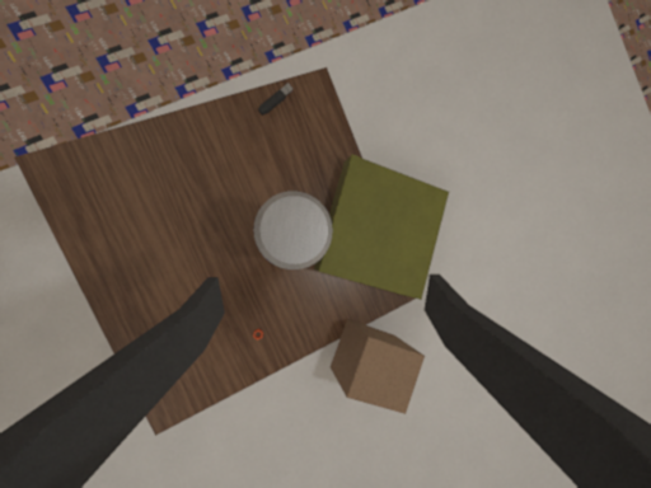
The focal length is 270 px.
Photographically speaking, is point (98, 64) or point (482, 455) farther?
point (98, 64)

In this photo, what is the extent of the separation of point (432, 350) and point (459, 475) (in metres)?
0.18

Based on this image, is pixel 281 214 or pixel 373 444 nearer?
pixel 281 214

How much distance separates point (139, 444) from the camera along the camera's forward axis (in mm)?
279

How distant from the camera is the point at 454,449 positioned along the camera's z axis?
36.1cm

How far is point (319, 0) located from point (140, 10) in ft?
1.94

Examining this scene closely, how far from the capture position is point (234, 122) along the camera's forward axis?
11.79 inches

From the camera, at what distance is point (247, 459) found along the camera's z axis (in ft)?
0.99

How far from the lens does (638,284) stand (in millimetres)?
439

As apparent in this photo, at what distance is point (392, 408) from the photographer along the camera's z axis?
0.27 metres

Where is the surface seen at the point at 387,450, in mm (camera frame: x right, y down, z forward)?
(77, 258, 340)

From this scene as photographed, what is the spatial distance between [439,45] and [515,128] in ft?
0.52

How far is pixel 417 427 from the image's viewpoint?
34.9 centimetres

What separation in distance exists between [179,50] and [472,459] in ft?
4.08

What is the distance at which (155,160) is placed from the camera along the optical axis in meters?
0.28

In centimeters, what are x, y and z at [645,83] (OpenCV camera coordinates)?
(158.6, -79.8, 134.8)

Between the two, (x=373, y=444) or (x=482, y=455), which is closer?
(x=373, y=444)
